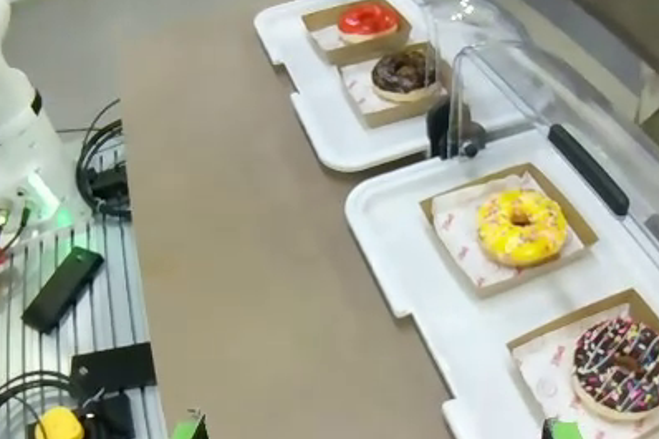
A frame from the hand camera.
(1) I need to know which is nearer the camera, the red donut at column 373, row 20 or the yellow donut at column 520, row 221.
Solution: the yellow donut
(2) gripper aperture needed for the yellow donut at column 520, row 221?
Solution: around 3.6 inches
